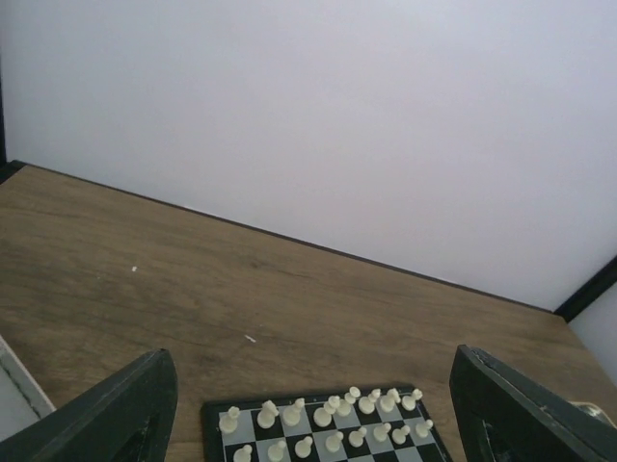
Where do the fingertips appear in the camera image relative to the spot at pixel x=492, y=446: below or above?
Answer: above
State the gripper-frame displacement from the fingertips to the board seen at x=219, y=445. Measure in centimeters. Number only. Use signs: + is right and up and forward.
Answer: -8.9, -26.0, 16.7
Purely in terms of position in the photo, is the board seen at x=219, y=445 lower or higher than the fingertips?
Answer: lower
